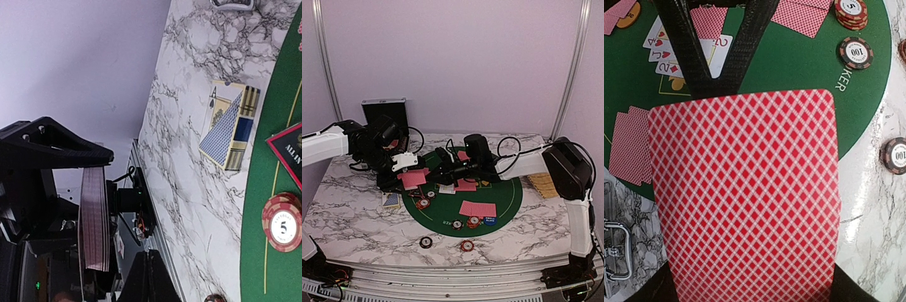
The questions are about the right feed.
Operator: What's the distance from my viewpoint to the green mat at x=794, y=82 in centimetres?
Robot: 21.6 cm
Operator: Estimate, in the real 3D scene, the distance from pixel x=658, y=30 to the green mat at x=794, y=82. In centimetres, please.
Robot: 19.3 cm
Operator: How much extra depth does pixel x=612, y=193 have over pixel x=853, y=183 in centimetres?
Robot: 4.1 cm
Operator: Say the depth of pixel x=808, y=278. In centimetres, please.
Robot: 6.6 cm
